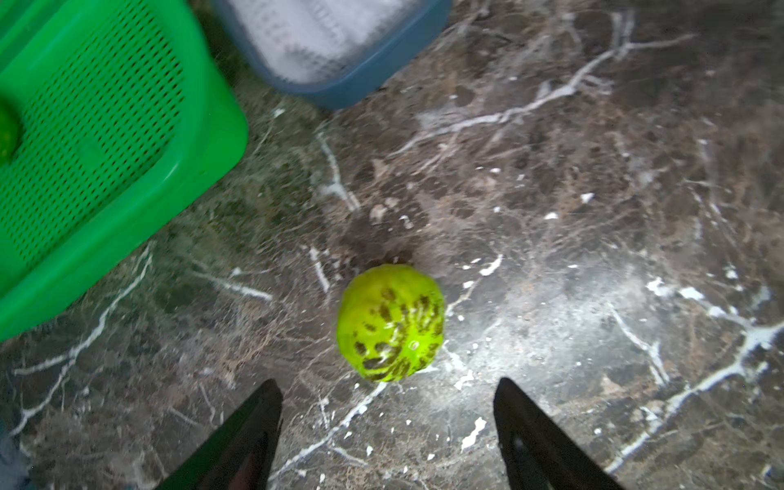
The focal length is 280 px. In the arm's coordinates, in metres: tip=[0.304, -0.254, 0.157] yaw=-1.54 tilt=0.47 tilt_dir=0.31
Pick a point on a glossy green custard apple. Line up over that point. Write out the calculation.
Glossy green custard apple: at (390, 320)
Spot straight below the gripper: (401, 328)
Gap right in the picture ≈ -0.006 m
Gap up in the picture ≈ 0.004 m
Picture right, in the arm's axes = (cos(yaw), sin(yaw)) = (cos(-1.54), sin(-1.54)) = (0.031, -1.000)
Picture up, in the arm's axes = (-sin(yaw), cos(yaw)) = (1.000, 0.031)
Move = gap right × picture right + gap up × picture up = -0.006 × (0.031, -1.000) + 0.004 × (1.000, 0.031) = (0.004, 0.006) m
Target = tip + move = (0.304, -0.254) + (0.004, 0.006) = (0.308, -0.248) m
Distance to move = √(0.004² + 0.006²) = 0.007 m
Lined up before moving (within 0.02 m)? 0.007 < 0.02, so yes
